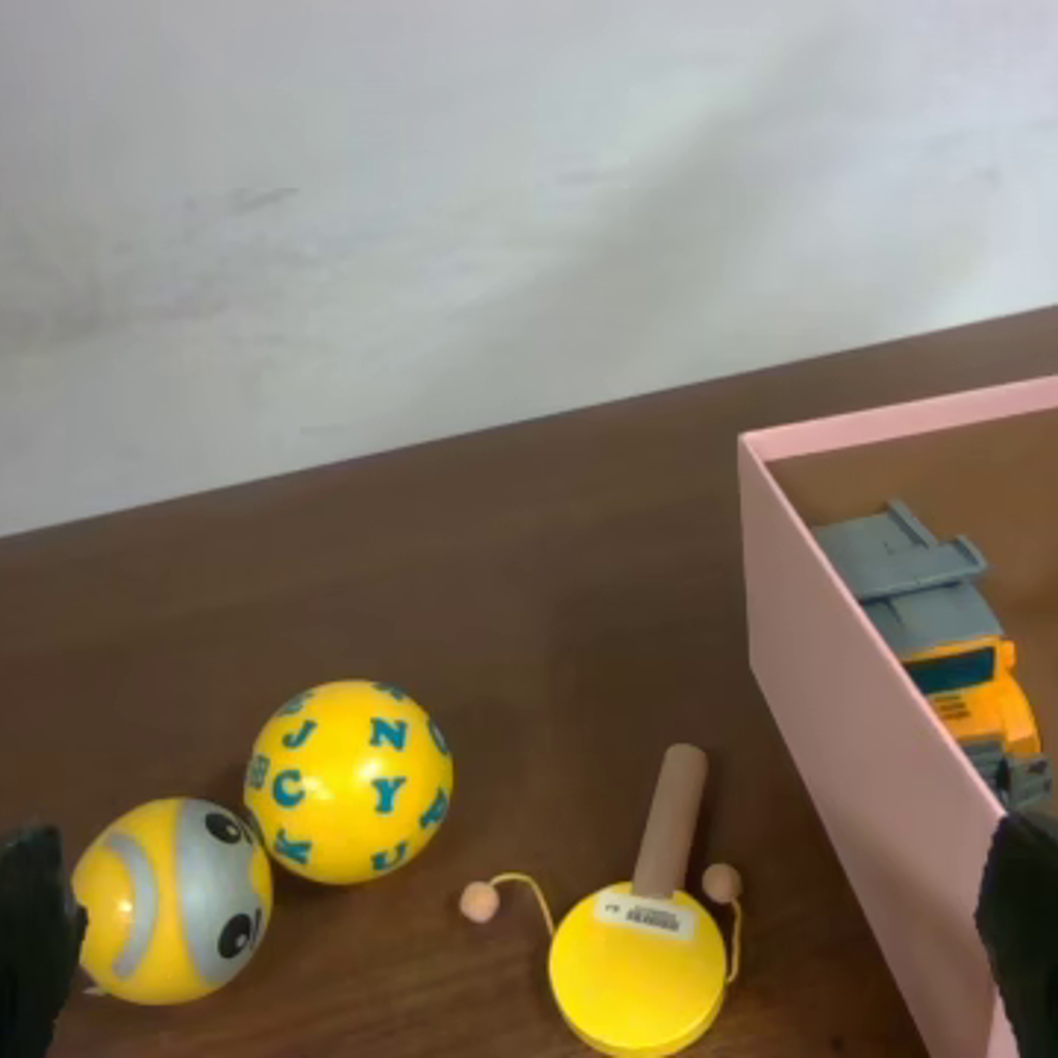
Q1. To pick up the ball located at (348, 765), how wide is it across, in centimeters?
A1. about 6.0 centimeters

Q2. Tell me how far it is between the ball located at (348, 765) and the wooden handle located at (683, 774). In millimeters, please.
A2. about 109 millimeters

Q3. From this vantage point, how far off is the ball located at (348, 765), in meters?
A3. about 0.281 meters

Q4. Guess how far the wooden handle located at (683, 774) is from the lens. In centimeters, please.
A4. about 31.4 centimeters

